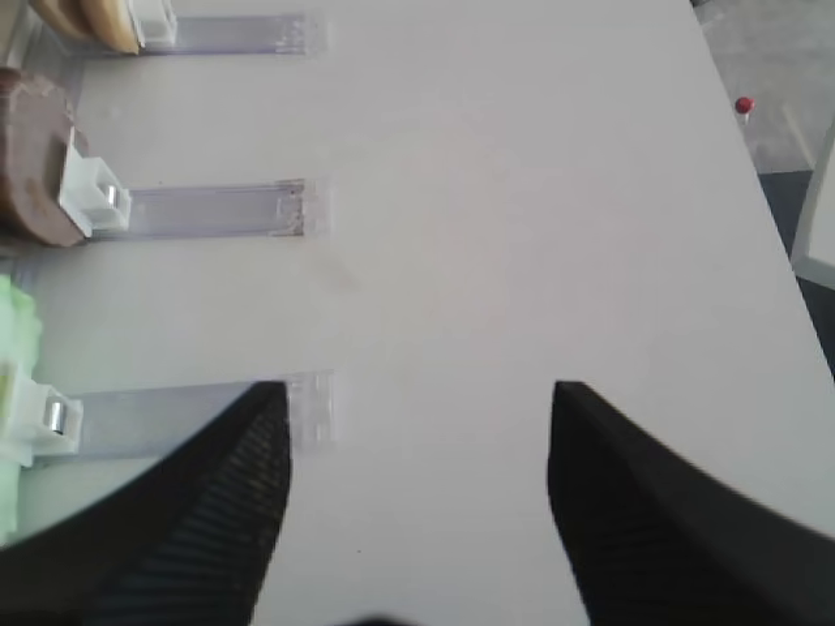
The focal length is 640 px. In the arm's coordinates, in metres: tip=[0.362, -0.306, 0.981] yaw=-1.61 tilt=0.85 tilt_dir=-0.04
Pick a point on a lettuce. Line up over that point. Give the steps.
Lettuce: pixel (16, 327)
Spot straight below the gripper: (412, 541)
Error right in the image ≈ -0.181 m
Error up in the image ≈ 0.084 m
Image right, in the arm's axes = (cos(yaw), sin(yaw)) = (cos(-1.61), sin(-1.61)) = (-0.039, -0.999)
Image up, in the arm's axes = (-sin(yaw), cos(yaw)) = (0.999, -0.039)
Move = error right × image right + error up × image up = -0.181 × (-0.039, -0.999) + 0.084 × (0.999, -0.039) = (0.091, 0.178) m
Goal = tip + move = (0.362, -0.306) + (0.091, 0.178) = (0.453, -0.128) m
Length of the move = √(0.091² + 0.178²) = 0.200 m
Already lined up (within 0.02 m)? 0.200 ≥ 0.02, so no
